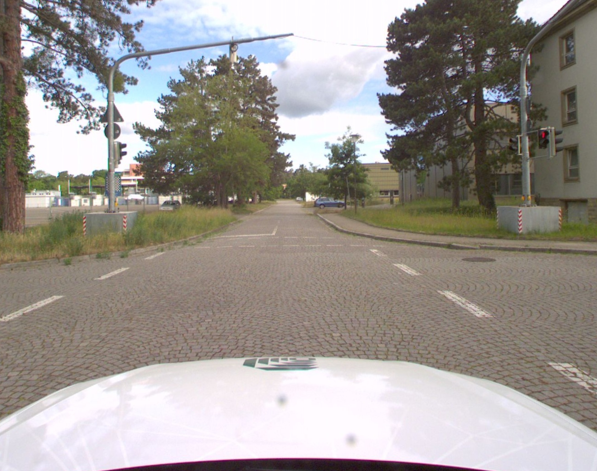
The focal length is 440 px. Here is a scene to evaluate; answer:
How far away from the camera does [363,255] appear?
1135 centimetres

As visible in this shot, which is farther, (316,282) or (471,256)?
(471,256)

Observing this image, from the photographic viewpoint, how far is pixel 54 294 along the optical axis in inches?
281

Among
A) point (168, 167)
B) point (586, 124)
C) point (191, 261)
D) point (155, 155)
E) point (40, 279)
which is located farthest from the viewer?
point (168, 167)

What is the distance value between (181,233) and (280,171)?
6144 cm

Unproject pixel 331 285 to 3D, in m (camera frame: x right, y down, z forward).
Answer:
(0.52, 0.80, 7.57)

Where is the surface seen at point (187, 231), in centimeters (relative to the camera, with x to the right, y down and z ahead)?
(-441, -18, 1723)

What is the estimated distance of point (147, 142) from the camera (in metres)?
53.8

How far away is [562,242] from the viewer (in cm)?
1351

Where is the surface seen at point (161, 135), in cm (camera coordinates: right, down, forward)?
(-1641, -1170, 5078)

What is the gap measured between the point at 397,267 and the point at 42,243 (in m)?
9.57

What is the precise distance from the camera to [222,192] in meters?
46.2

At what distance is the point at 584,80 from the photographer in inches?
1024

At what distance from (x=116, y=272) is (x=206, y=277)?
7.89 feet

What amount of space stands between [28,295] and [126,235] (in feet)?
19.9

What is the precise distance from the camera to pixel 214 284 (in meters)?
7.83

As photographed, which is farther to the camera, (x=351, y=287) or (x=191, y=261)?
(x=191, y=261)

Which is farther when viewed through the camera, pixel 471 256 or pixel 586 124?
pixel 586 124

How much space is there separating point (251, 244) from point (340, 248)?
9.98 ft

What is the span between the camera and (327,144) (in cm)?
4104

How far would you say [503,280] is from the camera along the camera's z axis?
309 inches

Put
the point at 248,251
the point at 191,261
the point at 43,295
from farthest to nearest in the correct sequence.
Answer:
the point at 248,251, the point at 191,261, the point at 43,295

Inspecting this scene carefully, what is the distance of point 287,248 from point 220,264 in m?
3.35
